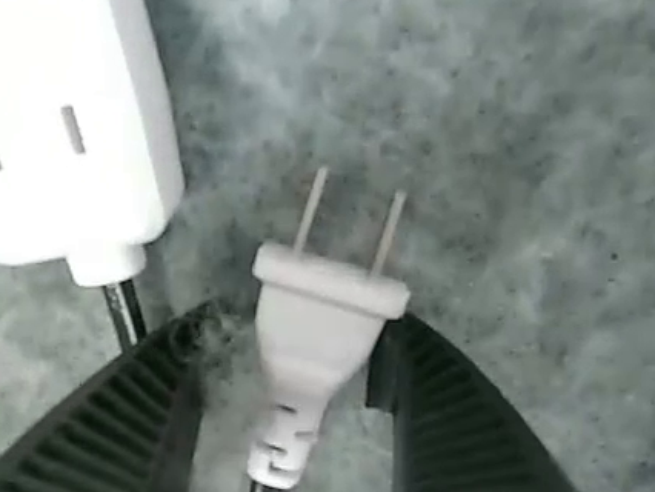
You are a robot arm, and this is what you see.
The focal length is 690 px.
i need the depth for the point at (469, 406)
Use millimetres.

about 102 millimetres

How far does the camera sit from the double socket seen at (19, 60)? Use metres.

about 0.085 metres

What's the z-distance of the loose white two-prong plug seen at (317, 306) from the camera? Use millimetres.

about 112 millimetres

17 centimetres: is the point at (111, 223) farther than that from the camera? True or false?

false

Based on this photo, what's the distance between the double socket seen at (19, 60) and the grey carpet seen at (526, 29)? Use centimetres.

about 7.2 centimetres

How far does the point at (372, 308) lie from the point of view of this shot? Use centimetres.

about 11.2 centimetres

